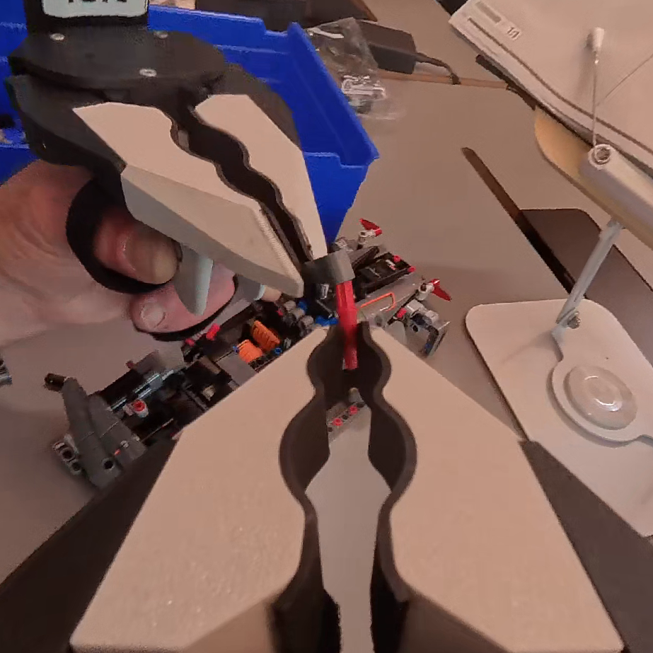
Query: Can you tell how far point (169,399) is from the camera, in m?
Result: approx. 0.340 m
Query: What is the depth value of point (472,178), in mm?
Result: approx. 667 mm
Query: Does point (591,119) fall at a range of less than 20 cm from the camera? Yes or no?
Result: no
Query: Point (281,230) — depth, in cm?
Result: approx. 17.1 cm
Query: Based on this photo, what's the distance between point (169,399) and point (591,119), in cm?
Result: approx. 31.6 cm
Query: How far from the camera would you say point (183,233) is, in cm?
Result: approx. 17.2 cm
